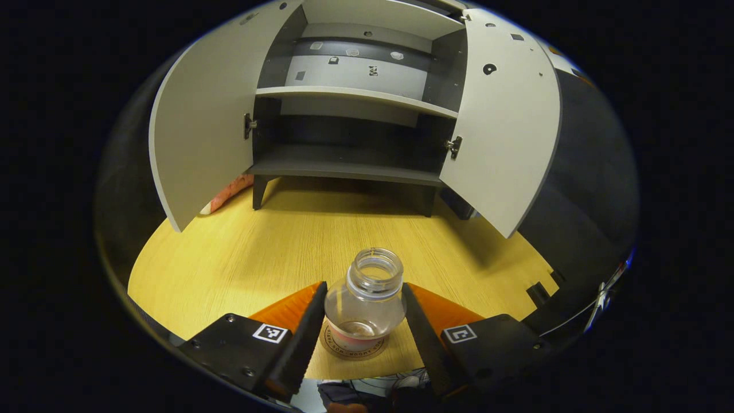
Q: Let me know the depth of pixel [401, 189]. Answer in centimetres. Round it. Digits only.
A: 57
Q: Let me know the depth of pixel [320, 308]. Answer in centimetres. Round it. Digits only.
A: 11
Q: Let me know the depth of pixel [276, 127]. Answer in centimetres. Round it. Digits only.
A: 45
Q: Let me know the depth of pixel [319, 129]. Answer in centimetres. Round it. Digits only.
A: 52
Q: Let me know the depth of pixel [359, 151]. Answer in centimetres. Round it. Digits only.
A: 49
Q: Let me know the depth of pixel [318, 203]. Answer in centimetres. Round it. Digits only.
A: 45
